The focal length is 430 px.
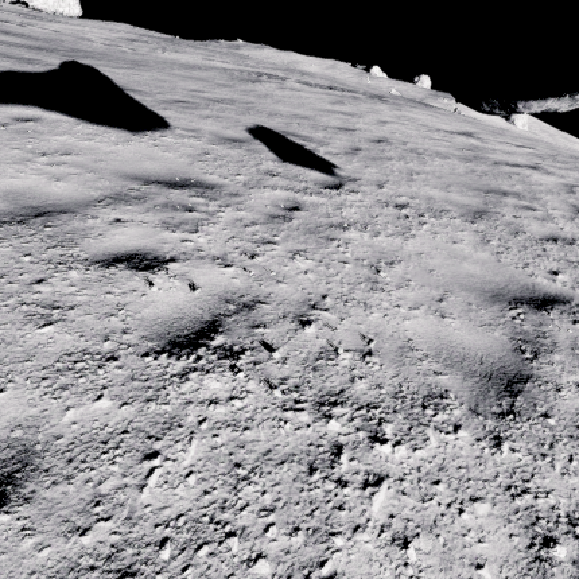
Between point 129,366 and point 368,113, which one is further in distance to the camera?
point 368,113

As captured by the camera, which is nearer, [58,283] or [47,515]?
[47,515]

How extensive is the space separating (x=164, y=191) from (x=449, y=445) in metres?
3.85

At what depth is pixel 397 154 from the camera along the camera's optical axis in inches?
361

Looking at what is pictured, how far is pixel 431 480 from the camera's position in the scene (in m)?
2.36

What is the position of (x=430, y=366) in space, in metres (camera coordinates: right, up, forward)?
(1.01, -0.55, 3.18)

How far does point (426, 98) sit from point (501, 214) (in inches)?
3018

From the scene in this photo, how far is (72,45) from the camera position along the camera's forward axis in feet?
45.5

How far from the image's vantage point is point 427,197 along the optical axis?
682cm

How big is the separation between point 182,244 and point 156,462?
2.26 m

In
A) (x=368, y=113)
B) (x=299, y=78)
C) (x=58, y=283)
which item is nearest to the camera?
(x=58, y=283)

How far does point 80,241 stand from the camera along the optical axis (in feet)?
11.7

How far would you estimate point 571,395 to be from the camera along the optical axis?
3257 millimetres

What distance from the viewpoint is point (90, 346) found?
2605 millimetres

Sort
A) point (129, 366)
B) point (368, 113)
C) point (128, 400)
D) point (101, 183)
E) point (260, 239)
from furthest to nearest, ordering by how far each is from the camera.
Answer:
point (368, 113)
point (101, 183)
point (260, 239)
point (129, 366)
point (128, 400)

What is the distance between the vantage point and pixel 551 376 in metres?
3.40

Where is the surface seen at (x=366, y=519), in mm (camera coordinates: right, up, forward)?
(360, -1074, 2088)

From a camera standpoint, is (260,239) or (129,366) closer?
(129,366)

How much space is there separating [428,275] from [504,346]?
109 cm

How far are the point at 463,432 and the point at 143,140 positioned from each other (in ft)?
18.8

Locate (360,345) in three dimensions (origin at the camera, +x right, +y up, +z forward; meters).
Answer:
(0.51, -0.40, 3.21)

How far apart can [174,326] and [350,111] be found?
38.5 ft

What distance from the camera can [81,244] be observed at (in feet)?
11.6
